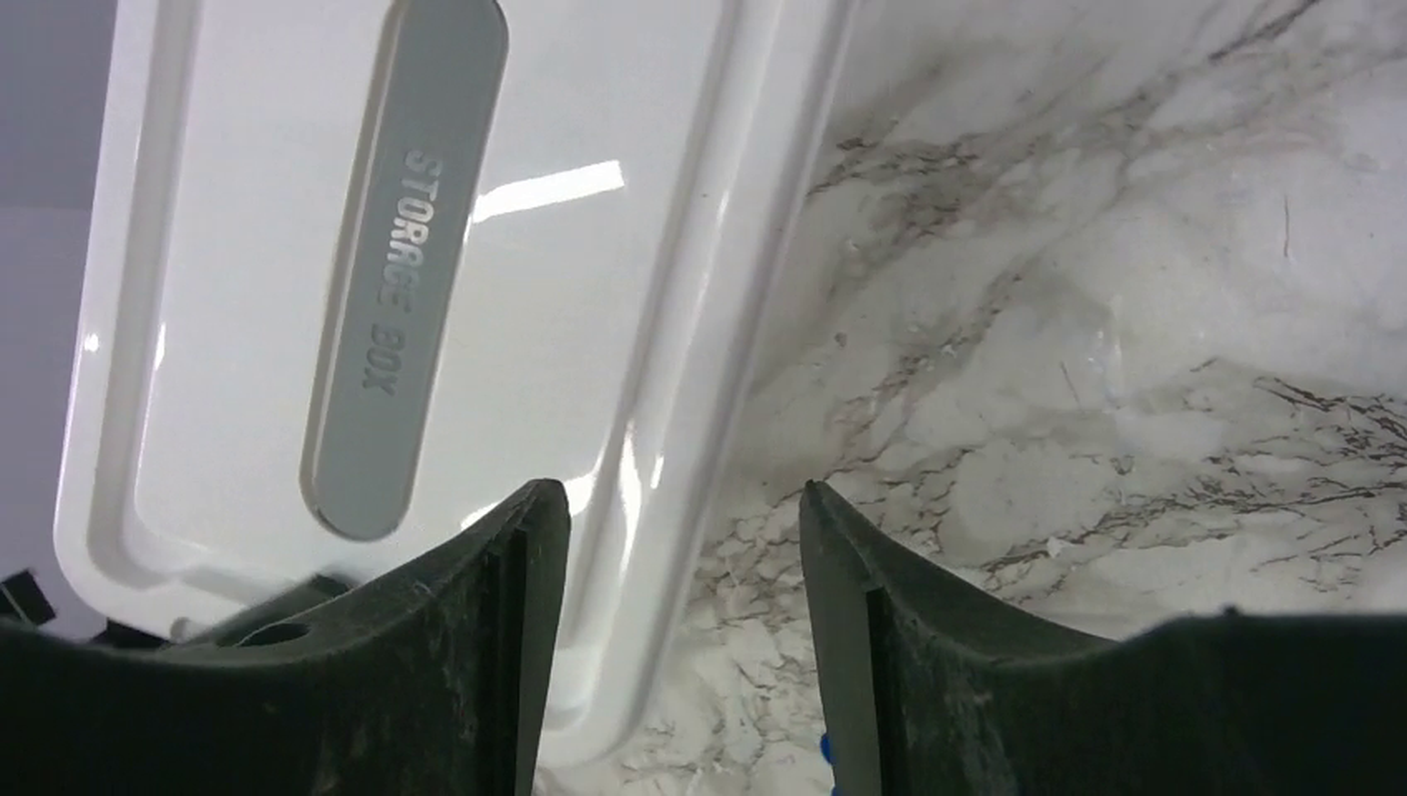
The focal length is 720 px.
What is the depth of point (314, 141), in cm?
20.7
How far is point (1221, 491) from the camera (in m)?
0.243
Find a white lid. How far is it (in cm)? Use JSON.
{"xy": [661, 95], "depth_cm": 19.1}
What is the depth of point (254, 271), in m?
0.215
